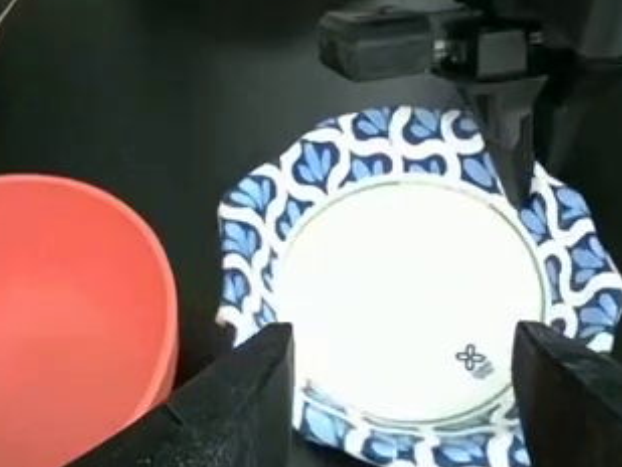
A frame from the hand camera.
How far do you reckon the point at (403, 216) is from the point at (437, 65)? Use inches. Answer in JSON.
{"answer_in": 3.3}
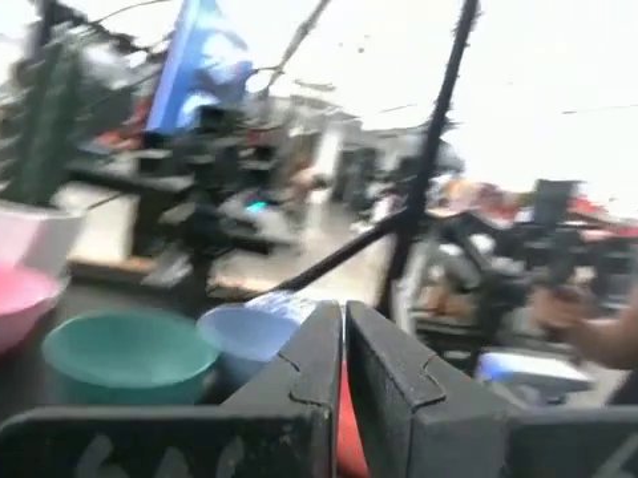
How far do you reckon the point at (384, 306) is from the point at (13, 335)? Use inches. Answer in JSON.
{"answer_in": 23.7}
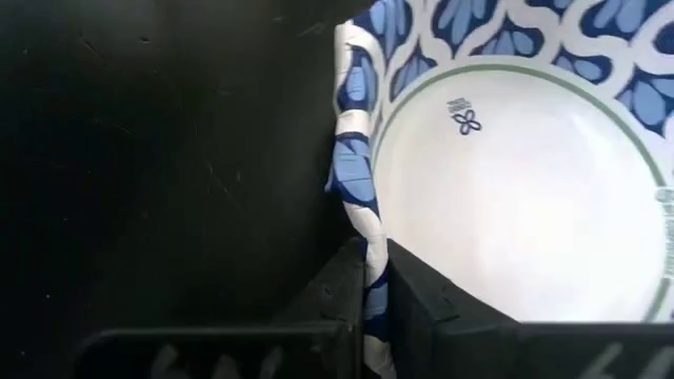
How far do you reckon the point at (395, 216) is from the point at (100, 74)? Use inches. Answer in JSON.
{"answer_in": 5.3}
